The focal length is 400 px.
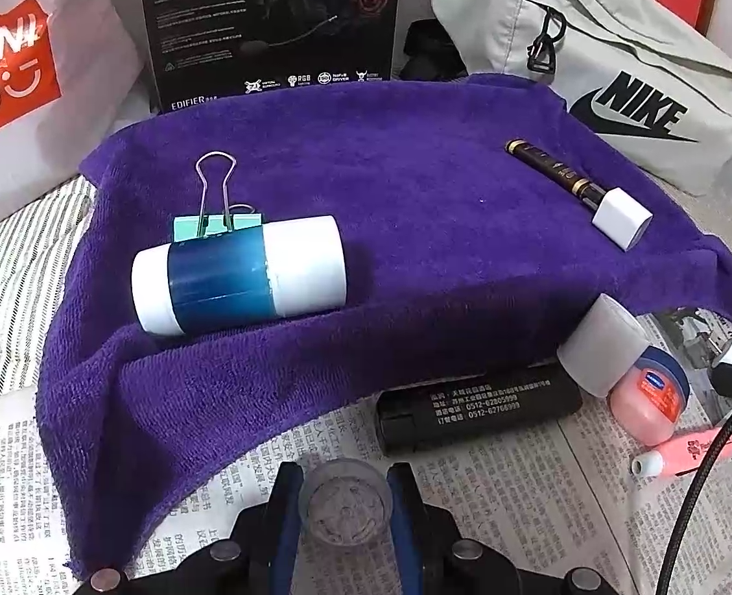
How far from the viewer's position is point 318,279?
0.440 feet

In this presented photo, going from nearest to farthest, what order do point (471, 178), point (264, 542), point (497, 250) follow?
1. point (264, 542)
2. point (497, 250)
3. point (471, 178)

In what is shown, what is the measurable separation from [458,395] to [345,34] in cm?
32.0

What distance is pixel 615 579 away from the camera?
0.308ft

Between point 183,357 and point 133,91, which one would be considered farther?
point 133,91

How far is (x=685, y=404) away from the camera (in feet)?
0.417

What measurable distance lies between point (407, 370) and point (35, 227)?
26.8cm

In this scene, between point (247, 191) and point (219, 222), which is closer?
point (219, 222)

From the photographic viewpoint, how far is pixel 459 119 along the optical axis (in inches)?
11.20

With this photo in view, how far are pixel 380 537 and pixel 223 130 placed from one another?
9.65 inches

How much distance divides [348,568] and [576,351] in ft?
0.372

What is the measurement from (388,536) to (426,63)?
42.4cm

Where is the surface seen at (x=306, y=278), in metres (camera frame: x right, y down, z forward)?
(-0.020, -0.007, 0.133)

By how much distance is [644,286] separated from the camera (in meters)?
0.155

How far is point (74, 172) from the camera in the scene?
0.792 ft

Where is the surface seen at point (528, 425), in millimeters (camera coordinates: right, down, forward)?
(62, 46, 136)

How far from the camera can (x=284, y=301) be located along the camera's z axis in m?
0.134

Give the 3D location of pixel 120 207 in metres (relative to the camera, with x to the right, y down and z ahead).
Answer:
(-0.117, -0.050, 0.165)

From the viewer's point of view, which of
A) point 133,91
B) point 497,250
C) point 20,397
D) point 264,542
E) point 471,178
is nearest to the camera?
point 264,542

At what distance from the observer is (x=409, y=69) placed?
1.236ft

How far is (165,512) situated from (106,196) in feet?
0.487

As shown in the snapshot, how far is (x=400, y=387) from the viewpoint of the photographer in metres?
0.132

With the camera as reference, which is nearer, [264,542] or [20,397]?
[264,542]
